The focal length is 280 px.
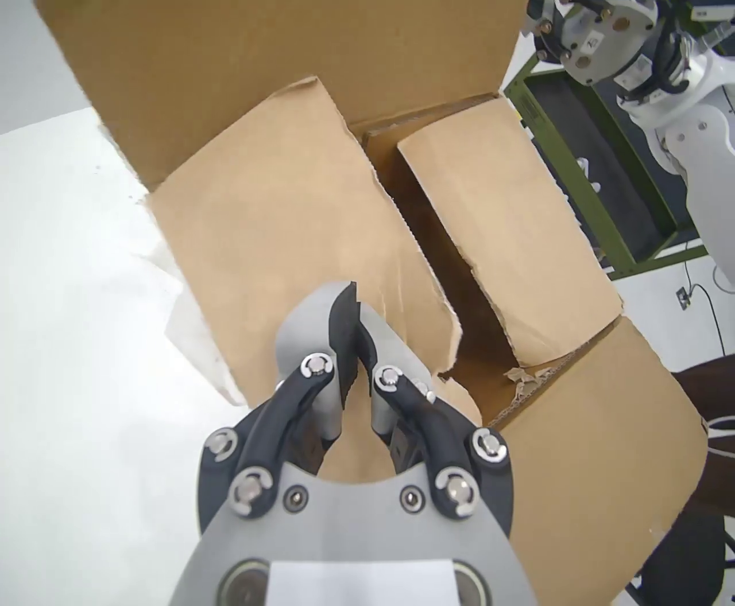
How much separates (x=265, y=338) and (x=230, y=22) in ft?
0.538

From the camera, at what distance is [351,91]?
0.183 m

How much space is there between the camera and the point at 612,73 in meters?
0.216

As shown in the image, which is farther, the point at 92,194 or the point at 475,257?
the point at 92,194

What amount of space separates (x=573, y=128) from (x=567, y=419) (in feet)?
3.467

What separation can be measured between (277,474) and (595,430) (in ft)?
0.767

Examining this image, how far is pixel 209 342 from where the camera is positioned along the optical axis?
0.973 ft

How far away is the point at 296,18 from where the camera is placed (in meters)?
0.142

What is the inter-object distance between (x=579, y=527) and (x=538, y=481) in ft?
0.123

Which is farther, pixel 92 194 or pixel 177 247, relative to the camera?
pixel 92 194

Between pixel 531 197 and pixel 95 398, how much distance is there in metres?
0.461

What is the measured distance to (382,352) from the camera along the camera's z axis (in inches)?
4.21

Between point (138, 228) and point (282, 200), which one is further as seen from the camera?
point (138, 228)

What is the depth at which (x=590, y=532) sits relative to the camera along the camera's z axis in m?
0.158

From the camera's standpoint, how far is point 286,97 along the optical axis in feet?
0.531

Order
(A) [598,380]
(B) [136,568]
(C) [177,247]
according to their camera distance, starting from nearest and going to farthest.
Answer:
1. (C) [177,247]
2. (A) [598,380]
3. (B) [136,568]

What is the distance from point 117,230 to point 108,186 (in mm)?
57

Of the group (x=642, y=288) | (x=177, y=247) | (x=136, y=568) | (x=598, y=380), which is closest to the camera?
(x=177, y=247)

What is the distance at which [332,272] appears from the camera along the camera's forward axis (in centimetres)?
15.0

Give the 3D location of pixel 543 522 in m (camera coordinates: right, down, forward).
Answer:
(0.116, 0.135, 0.160)

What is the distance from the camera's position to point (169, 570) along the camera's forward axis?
0.248m

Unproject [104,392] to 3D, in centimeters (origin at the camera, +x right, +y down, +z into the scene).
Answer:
(-25.7, 8.8, 26.3)

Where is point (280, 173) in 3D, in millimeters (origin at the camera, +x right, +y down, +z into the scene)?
(-44, -76, 156)
